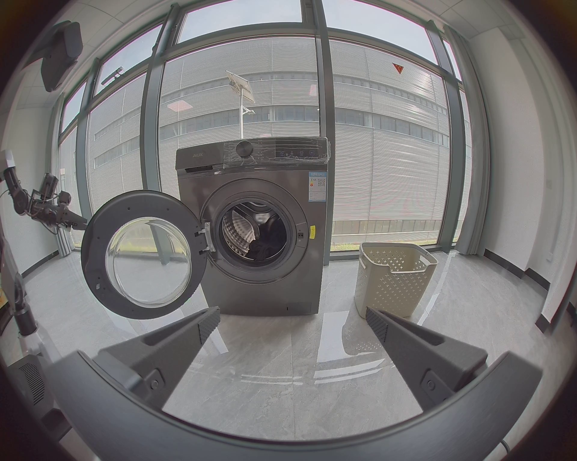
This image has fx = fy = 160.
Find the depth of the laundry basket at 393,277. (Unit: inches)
about 23.5 inches
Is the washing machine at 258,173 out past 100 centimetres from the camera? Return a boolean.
false
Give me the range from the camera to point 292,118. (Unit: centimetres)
about 102.1 centimetres
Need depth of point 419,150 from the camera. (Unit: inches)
about 41.0 inches
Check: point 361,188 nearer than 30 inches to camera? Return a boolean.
false
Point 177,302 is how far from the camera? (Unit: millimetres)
about 481 millimetres
